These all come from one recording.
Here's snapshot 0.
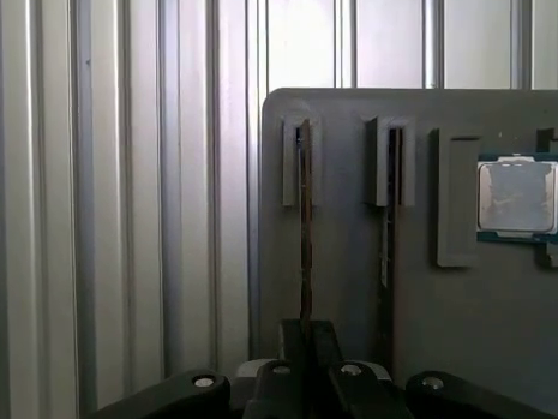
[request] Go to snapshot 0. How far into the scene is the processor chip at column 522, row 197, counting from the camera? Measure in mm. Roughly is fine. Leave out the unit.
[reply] 195
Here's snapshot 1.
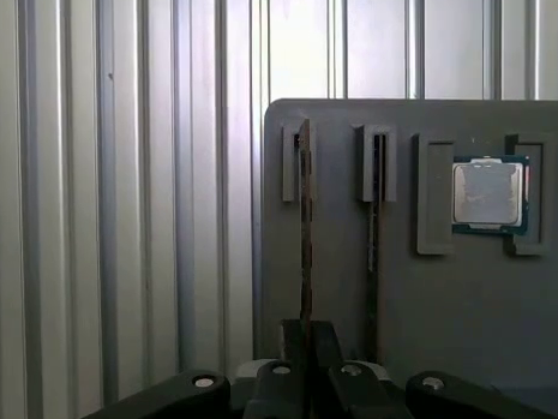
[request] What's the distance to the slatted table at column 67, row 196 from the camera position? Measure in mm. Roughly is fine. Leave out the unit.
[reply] 240
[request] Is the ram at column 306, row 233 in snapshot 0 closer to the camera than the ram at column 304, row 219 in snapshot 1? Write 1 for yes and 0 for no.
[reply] 1
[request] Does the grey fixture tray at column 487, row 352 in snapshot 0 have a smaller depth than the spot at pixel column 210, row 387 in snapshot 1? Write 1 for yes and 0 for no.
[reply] 0
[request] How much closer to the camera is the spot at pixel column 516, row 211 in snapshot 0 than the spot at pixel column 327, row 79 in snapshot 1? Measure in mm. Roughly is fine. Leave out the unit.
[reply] 39
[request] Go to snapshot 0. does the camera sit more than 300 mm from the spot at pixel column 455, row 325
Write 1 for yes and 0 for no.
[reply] 0
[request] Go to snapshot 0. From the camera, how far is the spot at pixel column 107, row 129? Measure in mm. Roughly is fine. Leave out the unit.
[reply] 208
